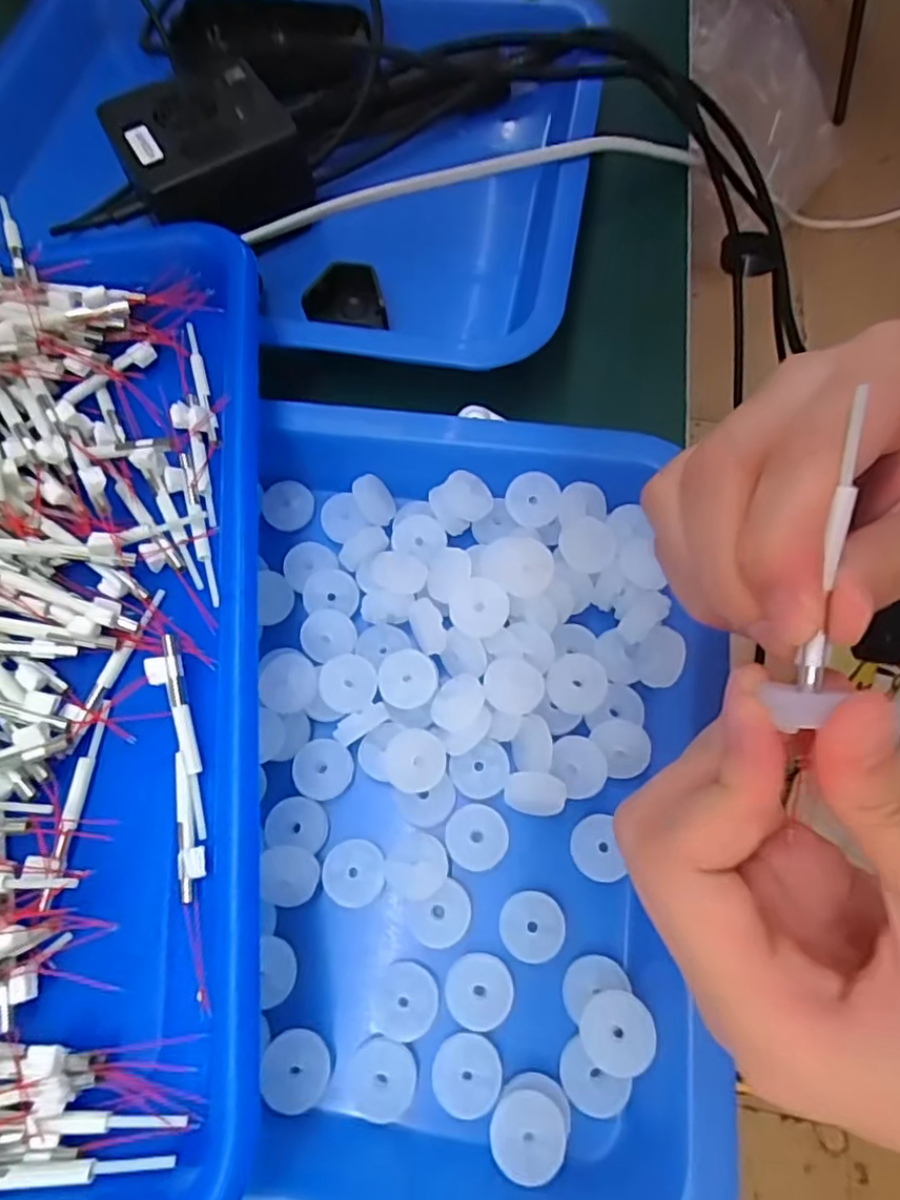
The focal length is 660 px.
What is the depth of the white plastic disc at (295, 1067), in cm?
20.2
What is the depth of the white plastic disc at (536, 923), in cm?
21.5
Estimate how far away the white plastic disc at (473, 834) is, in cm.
22.4
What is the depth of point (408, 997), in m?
0.206
